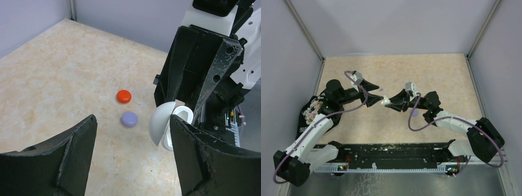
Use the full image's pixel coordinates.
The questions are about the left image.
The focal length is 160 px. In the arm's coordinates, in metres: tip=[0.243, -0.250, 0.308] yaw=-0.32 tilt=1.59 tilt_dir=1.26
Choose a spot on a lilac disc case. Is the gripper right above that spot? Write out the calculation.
Lilac disc case: at (130, 119)
Where the gripper would land: (120, 189)
Gap right in the image: about 0.014 m
Gap up in the image: about 0.180 m
Image right, in the arm's axes = (cos(yaw), sin(yaw)) = (cos(-0.32), sin(-0.32)) = (0.949, -0.315)
Image up, in the arm's axes = (-sin(yaw), cos(yaw)) = (0.315, 0.949)
Move = gap right * image right + gap up * image up = 0.014 * (0.949, -0.315) + 0.180 * (0.315, 0.949) = (0.070, 0.166) m
Target = tip + move = (0.243, -0.250) + (0.070, 0.166) = (0.313, -0.084) m
Distance to move = sqrt(0.070^2 + 0.166^2) = 0.180 m
Lined up (within 0.02 m)? 0.180 >= 0.02, so no
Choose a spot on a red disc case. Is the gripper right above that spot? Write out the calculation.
Red disc case: at (124, 96)
Where the gripper would land: (120, 189)
Gap right in the image: about -0.005 m, after correcting for the viewing angle (in raw pixels, the point is right of the landing spot)
Gap up in the image: about 0.264 m
Image right, in the arm's axes = (cos(yaw), sin(yaw)) = (cos(-0.32), sin(-0.32)) = (0.949, -0.315)
Image up, in the arm's axes = (-sin(yaw), cos(yaw)) = (0.315, 0.949)
Move = gap right * image right + gap up * image up = -0.005 * (0.949, -0.315) + 0.264 * (0.315, 0.949) = (0.078, 0.252) m
Target = tip + move = (0.243, -0.250) + (0.078, 0.252) = (0.321, 0.002) m
Distance to move = sqrt(0.078^2 + 0.252^2) = 0.264 m
Lined up (within 0.02 m)? 0.264 >= 0.02, so no
